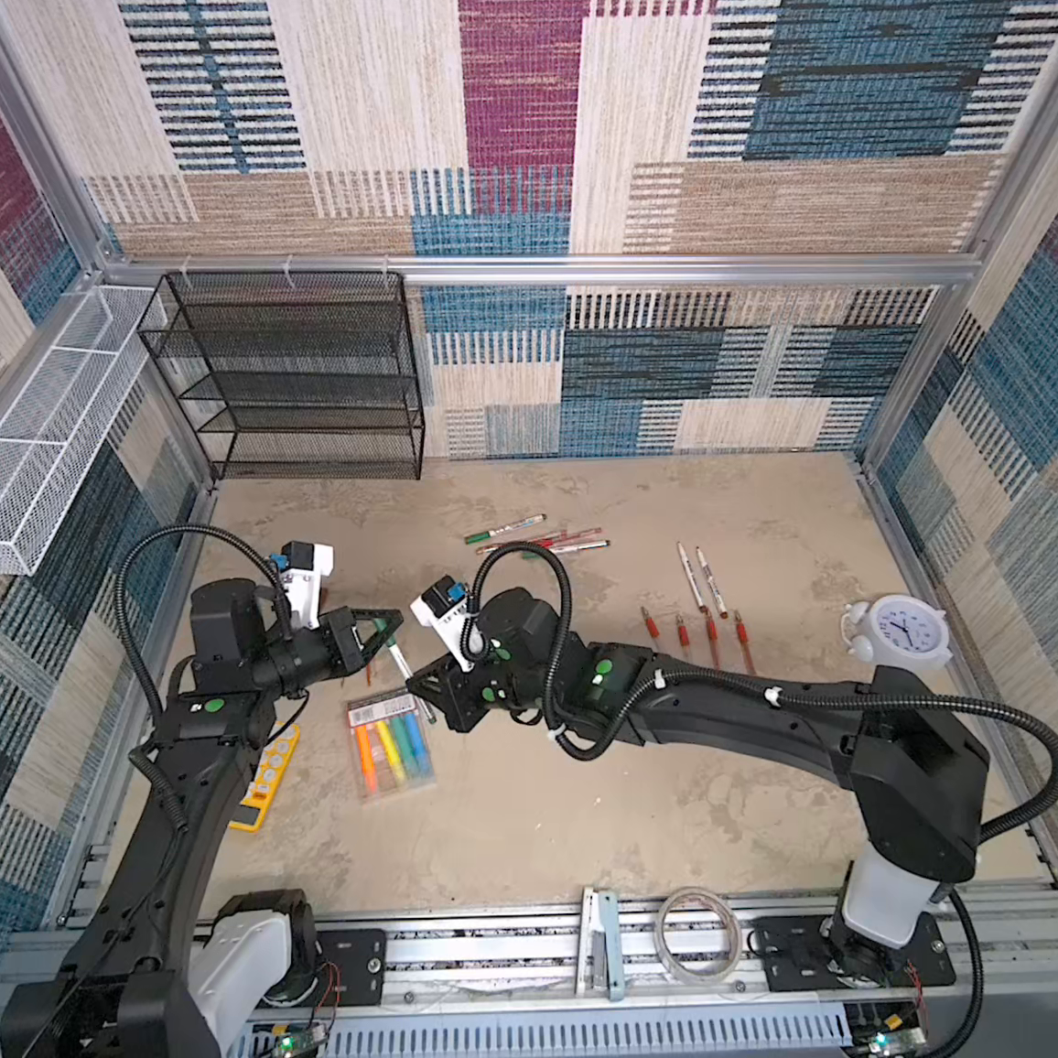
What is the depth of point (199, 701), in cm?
58.9
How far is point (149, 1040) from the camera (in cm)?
38.0
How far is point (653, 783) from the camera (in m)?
0.876
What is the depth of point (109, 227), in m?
0.918
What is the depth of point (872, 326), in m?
1.065
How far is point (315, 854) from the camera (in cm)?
82.7
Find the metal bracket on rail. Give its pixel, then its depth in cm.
(599, 961), 73.3 cm
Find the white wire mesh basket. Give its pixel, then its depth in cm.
(6, 507), 71.9 cm
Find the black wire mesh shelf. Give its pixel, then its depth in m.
(278, 375), 1.113 m
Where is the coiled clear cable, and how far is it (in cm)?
(706, 892), 77.9 cm
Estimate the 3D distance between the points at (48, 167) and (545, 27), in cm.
60.4
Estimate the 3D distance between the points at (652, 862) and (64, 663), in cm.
76.6
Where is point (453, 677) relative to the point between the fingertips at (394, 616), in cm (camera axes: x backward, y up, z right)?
10.0, -4.8, 7.5
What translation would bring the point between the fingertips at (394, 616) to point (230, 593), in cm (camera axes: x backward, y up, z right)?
15.6, 4.0, -12.2
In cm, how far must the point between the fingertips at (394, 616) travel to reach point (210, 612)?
22.7
